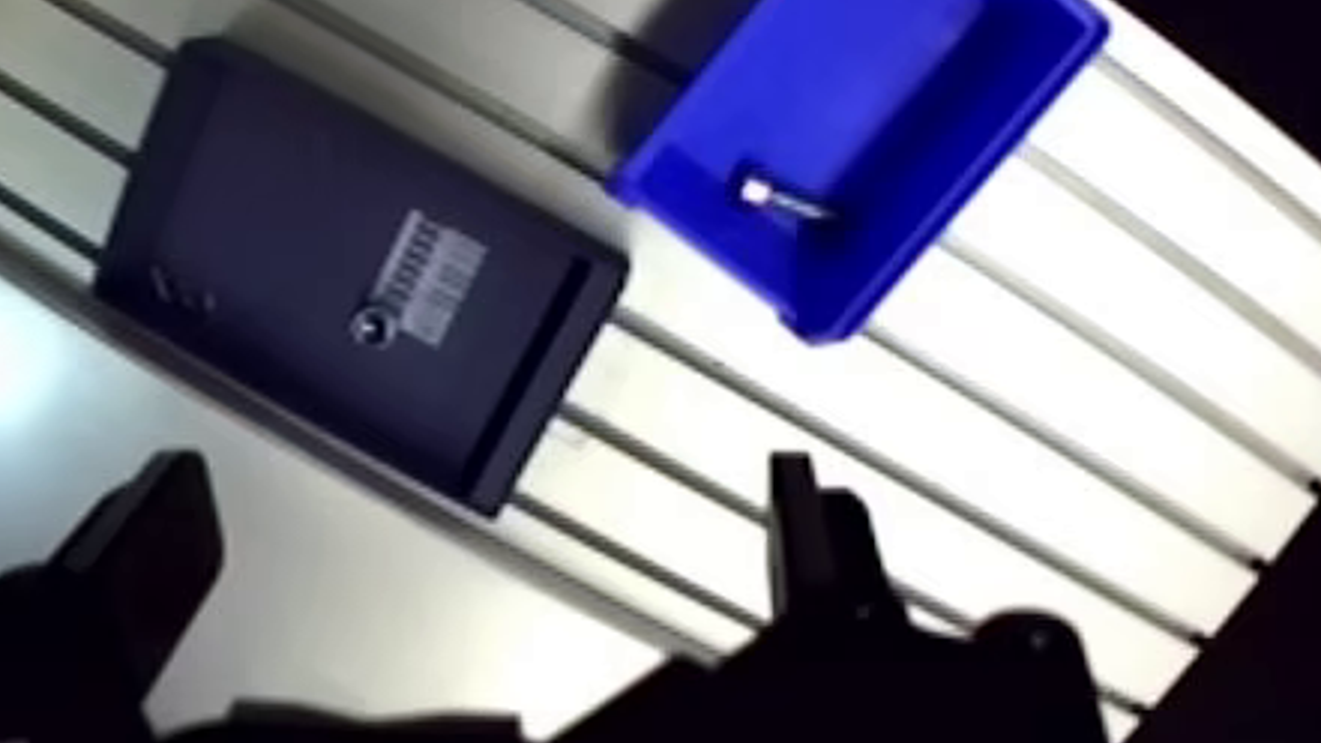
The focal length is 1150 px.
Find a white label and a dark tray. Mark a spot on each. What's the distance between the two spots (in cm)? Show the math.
White label: at (432, 265), depth ~ 47.5 cm
Dark tray: at (319, 259), depth ~ 47.6 cm
Gap across the image ~ 5.1 cm
Depth gap = 47.6 - 47.5 = 0.1 cm
Straight-line distance = sqrt(gap across the image**2 + depth gap**2) = sqrt(5.1**2 + 0.1**2) = 5.1 cm
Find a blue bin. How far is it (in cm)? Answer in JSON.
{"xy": [921, 34], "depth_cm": 44.6}
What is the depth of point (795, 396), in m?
0.496
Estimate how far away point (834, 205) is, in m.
0.467
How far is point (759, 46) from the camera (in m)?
0.449
